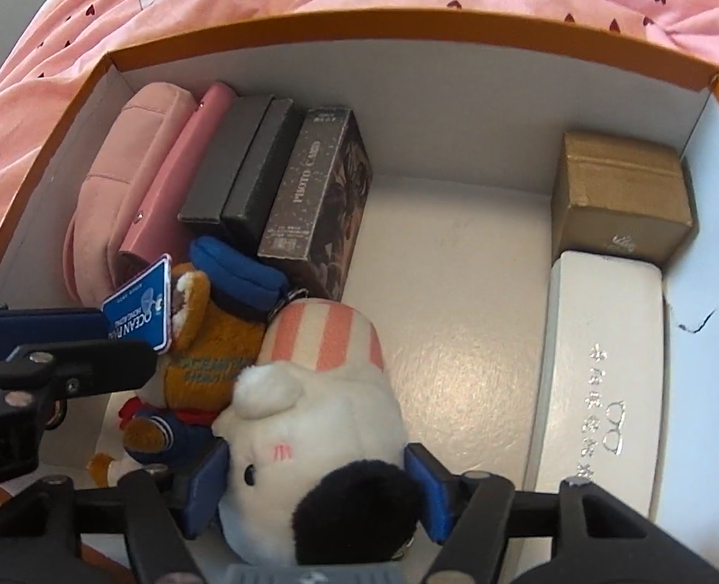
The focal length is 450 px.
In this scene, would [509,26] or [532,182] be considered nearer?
[509,26]

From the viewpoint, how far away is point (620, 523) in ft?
0.221

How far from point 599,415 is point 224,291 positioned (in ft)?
0.516

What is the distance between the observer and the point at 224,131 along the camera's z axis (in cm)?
20.3

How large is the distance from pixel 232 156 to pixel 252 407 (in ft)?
0.387

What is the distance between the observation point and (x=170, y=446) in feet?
0.521

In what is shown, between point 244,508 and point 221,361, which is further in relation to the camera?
point 221,361

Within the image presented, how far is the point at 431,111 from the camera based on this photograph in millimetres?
208

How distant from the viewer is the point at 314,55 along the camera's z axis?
0.190 metres

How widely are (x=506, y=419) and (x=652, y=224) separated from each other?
4.33 inches

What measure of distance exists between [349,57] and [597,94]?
4.31 inches

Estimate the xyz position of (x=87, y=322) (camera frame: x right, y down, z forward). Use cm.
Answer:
(-10.4, 1.0, 15.5)

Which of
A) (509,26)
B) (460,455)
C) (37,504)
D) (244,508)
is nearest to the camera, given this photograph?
(37,504)

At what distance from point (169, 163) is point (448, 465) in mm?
188

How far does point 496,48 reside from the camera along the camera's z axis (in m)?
0.165

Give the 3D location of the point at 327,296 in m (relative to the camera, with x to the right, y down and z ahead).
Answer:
(-0.015, 0.002, 0.215)

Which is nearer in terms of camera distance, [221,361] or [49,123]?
[221,361]

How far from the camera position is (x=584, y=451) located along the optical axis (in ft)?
0.529

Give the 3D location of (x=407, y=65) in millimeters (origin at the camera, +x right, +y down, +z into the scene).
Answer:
(23, -100, 185)

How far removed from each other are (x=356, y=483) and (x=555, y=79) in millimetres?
173

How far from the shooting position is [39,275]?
0.600 ft

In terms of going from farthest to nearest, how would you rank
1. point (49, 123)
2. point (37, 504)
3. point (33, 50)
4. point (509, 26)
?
point (33, 50) > point (49, 123) > point (509, 26) > point (37, 504)

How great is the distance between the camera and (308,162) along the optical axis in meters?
0.207
